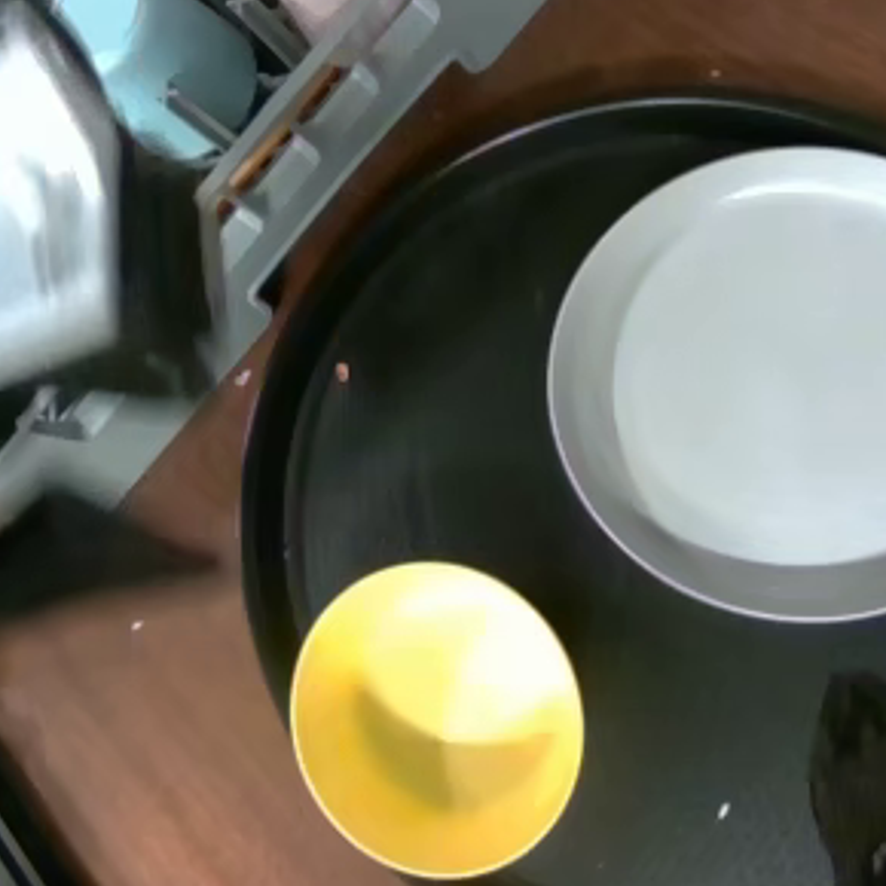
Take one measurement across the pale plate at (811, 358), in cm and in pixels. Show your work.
Real size ≈ 18.5 cm
Edges: (811, 151), (811, 618)
Apparent size = 618 - 151 = 467 px
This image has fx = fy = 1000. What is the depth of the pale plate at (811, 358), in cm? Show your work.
Depth = focal length * real size / apparent size = 1000 * 18.5 / 467 = 39.6 cm
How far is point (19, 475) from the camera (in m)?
0.443
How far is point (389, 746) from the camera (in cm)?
43.0
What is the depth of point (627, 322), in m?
0.431
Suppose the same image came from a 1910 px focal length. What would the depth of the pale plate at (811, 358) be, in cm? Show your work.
Depth = focal length * real size / apparent size = 1910 * 18.5 / 467 = 75.7 cm
